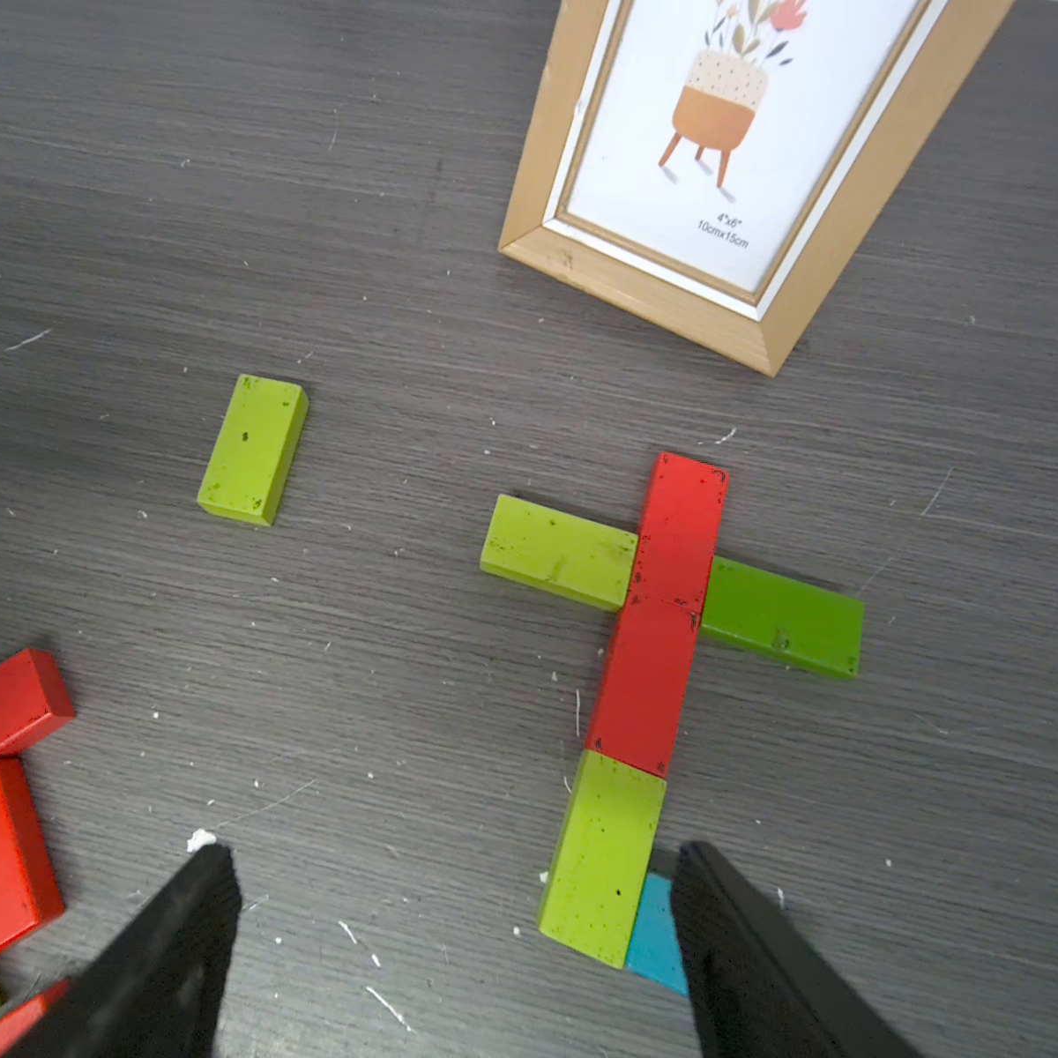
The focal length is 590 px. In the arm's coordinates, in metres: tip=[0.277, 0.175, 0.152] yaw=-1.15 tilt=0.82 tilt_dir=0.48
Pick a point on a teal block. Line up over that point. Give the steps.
Teal block: at (652, 935)
Spot straight below the gripper: (491, 813)
Error right in the image ≈ 0.055 m
Error up in the image ≈ -0.034 m
Image right, in the arm's axes = (cos(yaw), sin(yaw)) = (cos(-1.15), sin(-1.15)) = (0.408, -0.913)
Image up, in the arm's axes = (-sin(yaw), cos(yaw)) = (0.913, 0.408)
Move = error right * image right + error up * image up = 0.055 * (0.408, -0.913) + (-0.034) * (0.913, 0.408) = (-0.009, -0.064) m
Goal = tip + move = (0.277, 0.175) + (-0.009, -0.064) = (0.268, 0.111) m
Length of the move = sqrt((-0.009)^2 + (-0.064)^2) = 0.065 m
Lined up before moving (within 0.02 m)? 0.065 >= 0.02, so no
